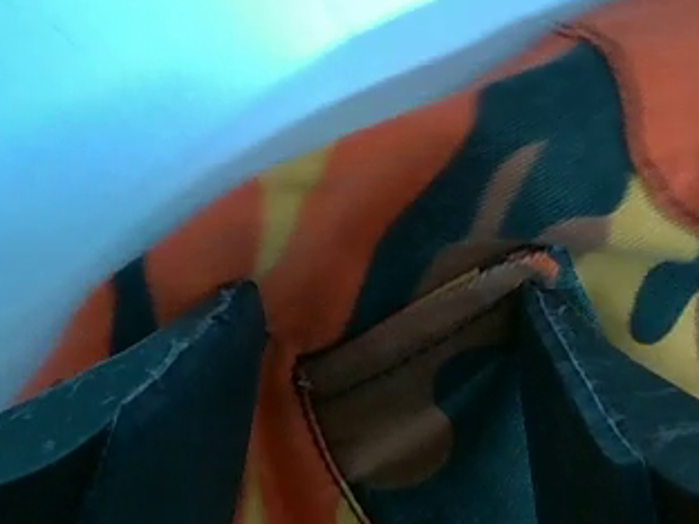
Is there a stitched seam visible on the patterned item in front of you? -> Yes, stitched seams can be seen on it.
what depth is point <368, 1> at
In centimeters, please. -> around 14.2 centimetres
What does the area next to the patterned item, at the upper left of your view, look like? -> It is a smooth, pale blue surface that is brightly lit toward the top.
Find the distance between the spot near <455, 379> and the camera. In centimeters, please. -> around 14.8 centimetres
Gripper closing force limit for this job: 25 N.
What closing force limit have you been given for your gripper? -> 25 N
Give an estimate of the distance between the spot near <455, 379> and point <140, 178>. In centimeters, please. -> around 6.1 centimetres
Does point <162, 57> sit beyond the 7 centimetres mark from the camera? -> yes
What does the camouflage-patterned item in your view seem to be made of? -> It seems to be made of woven fabric.
